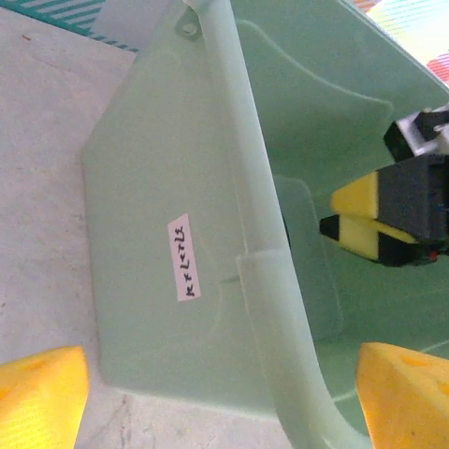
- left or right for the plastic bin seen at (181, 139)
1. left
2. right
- 1.
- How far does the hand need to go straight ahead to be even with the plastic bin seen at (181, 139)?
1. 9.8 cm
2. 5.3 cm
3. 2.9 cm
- 1.
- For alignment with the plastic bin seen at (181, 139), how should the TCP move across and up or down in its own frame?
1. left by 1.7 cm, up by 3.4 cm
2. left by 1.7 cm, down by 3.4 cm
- 1.
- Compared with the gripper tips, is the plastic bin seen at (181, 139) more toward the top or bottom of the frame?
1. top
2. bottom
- 1.
